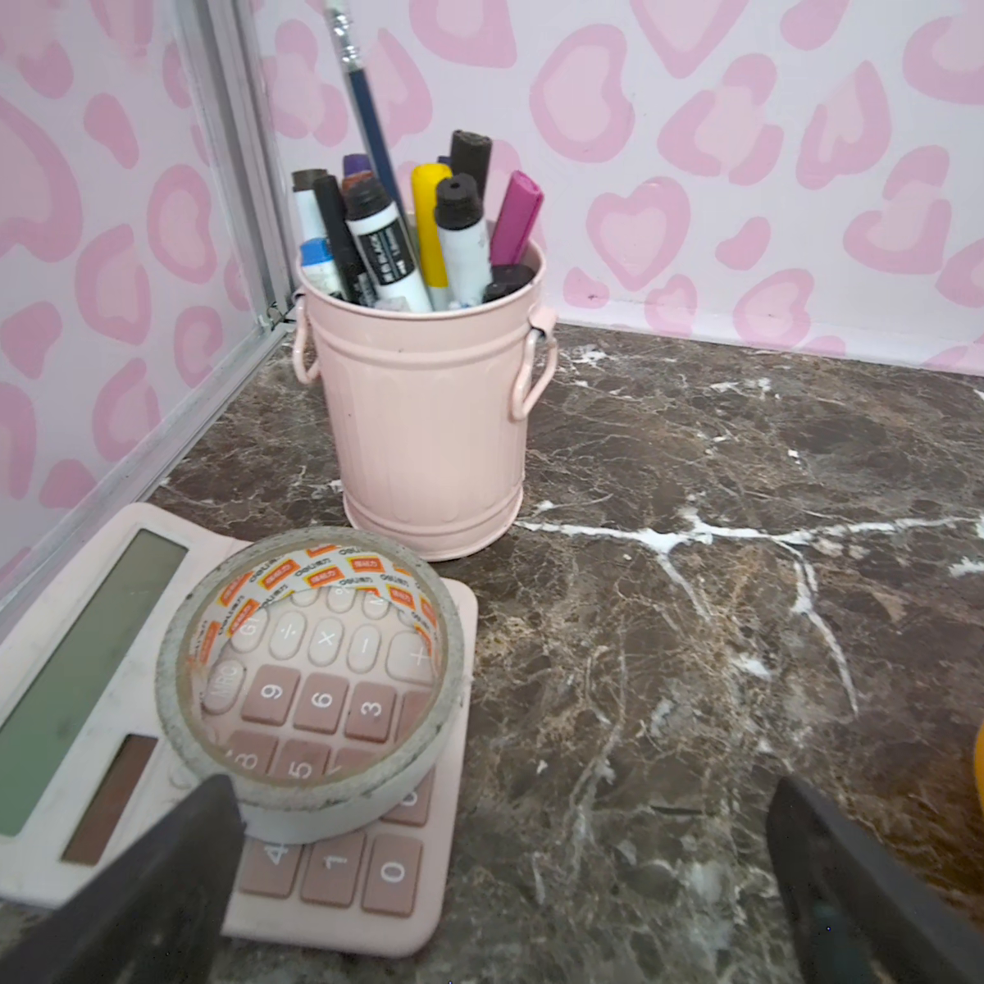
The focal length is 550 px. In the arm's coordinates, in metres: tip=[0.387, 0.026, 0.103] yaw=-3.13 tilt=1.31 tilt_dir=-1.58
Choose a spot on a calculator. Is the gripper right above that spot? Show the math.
Calculator: pixel (73, 724)
Spot straight below the gripper: (483, 940)
Error right in the picture ≈ -0.127 m
Error up in the picture ≈ 0.043 m
Picture right, in the arm's axes = (cos(yaw), sin(yaw)) = (cos(-3.13), sin(-3.13)) = (-1.000, -0.012)
Picture up, in the arm's axes = (-sin(yaw), cos(yaw)) = (0.012, -1.000)
Move = error right × picture right + error up × picture up = -0.127 × (-1.000, -0.012) + 0.043 × (0.012, -1.000) = (0.128, -0.041) m
Goal = tip + move = (0.387, 0.026) + (0.128, -0.041) = (0.515, -0.015) m
Length of the move = √(0.128² + (-0.041)²) = 0.134 m
Lined up (within 0.02 m)? 0.134 ≥ 0.02, so no
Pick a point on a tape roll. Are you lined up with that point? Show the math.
Tape roll: pixel (311, 681)
Spot straight below the gripper: (483, 940)
Error right in the picture ≈ -0.061 m
Error up in the picture ≈ 0.063 m
Picture right, in the arm's axes = (cos(yaw), sin(yaw)) = (cos(-3.13), sin(-3.13)) = (-1.000, -0.012)
Picture up, in the arm's axes = (-sin(yaw), cos(yaw)) = (0.012, -1.000)
Move = error right × picture right + error up × picture up = -0.061 × (-1.000, -0.012) + 0.063 × (0.012, -1.000) = (0.062, -0.062) m
Goal = tip + move = (0.387, 0.026) + (0.062, -0.062) = (0.449, -0.036) m
Length of the move = √(0.062² + (-0.062)²) = 0.088 m
Lined up (within 0.02 m)? 0.088 ≥ 0.02, so no
